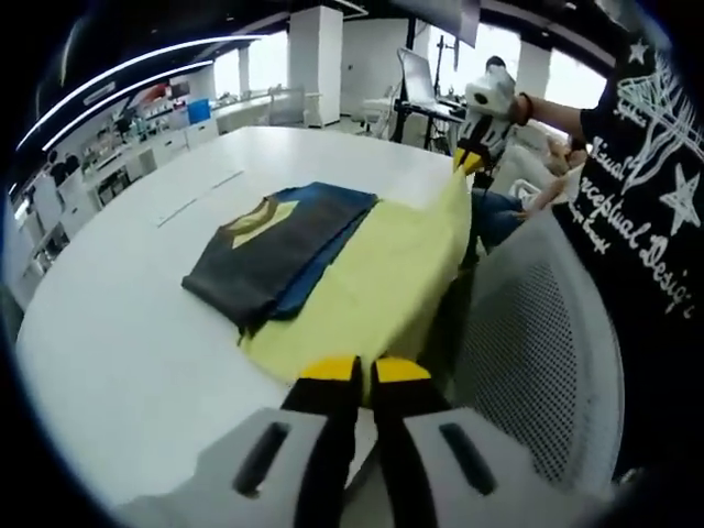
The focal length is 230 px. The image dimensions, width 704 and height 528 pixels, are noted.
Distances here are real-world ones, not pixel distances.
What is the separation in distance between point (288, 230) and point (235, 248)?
0.091 meters

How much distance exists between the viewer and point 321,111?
146.90 inches

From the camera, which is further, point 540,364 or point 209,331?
point 209,331

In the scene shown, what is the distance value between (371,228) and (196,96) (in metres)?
6.953

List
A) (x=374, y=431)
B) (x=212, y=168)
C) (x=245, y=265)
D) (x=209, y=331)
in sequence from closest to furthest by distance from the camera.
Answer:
(x=374, y=431) → (x=209, y=331) → (x=245, y=265) → (x=212, y=168)

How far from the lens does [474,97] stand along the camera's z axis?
0.858ft

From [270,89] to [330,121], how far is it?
1.792 m

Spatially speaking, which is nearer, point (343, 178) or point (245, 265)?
point (245, 265)

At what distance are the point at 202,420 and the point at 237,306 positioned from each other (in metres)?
0.144

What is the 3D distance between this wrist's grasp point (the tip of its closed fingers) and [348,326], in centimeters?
12.8

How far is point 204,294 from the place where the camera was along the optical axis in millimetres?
253

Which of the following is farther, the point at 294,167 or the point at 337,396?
the point at 294,167

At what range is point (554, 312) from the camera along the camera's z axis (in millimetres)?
130

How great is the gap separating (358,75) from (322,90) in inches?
42.41

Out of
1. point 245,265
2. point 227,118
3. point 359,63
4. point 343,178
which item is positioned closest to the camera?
point 245,265

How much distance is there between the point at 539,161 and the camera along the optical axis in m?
1.355

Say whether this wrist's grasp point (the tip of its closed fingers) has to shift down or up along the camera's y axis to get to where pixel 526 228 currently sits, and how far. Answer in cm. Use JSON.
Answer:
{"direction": "up", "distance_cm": 8.4}

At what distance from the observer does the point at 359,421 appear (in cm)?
17.9

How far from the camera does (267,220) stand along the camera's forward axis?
0.380 metres

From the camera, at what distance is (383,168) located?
0.568 m

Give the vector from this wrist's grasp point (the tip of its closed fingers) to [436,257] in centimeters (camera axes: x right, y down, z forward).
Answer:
(5.7, -5.1, 4.2)

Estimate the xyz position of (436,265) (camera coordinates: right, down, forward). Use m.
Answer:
(0.053, 0.005, 0.159)

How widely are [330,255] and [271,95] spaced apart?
3100 millimetres

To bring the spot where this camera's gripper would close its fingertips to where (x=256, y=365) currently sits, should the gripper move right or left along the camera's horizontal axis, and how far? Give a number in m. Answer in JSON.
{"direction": "left", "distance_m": 0.109}

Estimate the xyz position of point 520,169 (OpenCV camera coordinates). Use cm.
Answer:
(126.9, -71.1, 143.7)

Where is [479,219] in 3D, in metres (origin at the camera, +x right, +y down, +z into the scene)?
(0.530, -0.179, 0.948)

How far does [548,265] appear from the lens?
0.157m
